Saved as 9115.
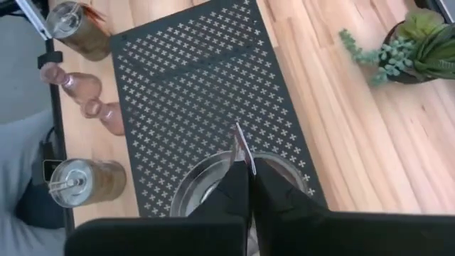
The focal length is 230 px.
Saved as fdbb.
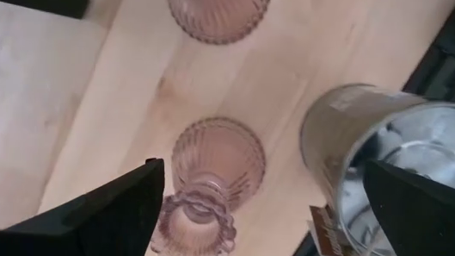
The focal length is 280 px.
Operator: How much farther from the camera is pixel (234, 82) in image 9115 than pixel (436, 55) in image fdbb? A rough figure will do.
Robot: 12 cm
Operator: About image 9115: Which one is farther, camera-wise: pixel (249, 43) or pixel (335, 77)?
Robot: pixel (335, 77)
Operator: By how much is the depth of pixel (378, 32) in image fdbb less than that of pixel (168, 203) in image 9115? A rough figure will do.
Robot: 10 cm
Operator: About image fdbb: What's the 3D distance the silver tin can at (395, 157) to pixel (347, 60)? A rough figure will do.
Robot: about 9 cm
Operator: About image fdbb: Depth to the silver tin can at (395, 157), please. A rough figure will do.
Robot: about 11 cm
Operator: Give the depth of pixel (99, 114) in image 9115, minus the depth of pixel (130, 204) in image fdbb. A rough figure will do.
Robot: 30 cm
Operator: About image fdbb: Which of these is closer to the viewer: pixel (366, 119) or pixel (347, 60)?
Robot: pixel (366, 119)
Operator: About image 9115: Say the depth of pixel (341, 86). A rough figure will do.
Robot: about 41 cm
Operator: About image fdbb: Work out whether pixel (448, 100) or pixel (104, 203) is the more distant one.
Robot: pixel (448, 100)
